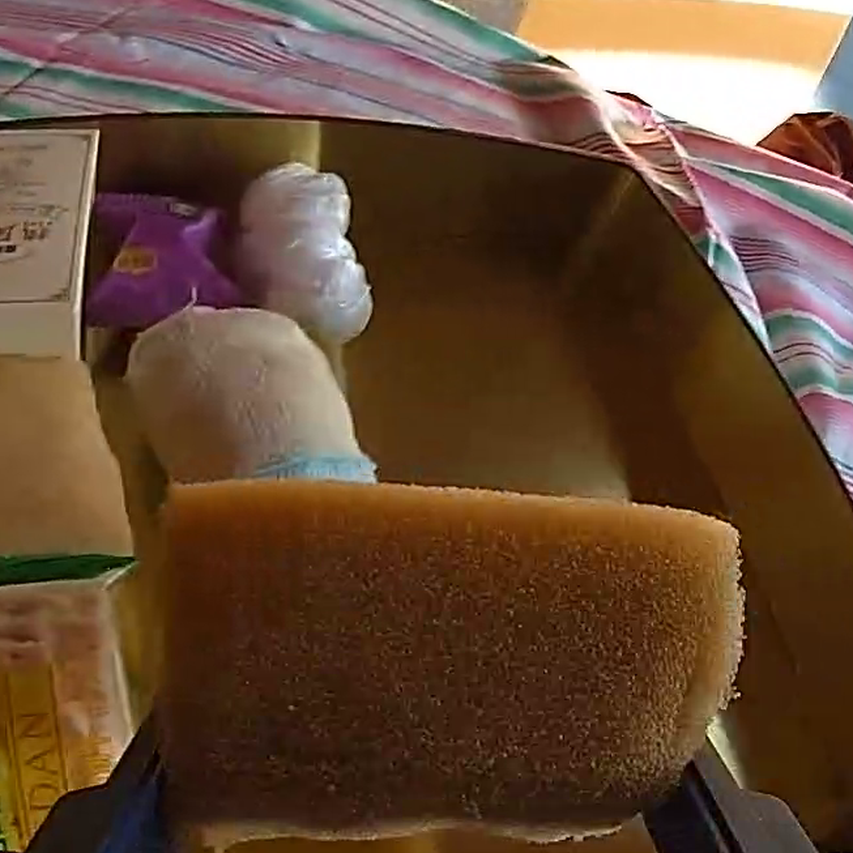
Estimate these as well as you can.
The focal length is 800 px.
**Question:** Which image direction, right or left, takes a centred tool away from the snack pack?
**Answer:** right

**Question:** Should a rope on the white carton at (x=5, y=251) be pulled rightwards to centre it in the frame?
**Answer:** yes

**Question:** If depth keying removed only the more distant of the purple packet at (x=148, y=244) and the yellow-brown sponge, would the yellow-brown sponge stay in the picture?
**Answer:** yes

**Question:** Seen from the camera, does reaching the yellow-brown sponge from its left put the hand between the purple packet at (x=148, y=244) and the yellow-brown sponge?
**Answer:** yes

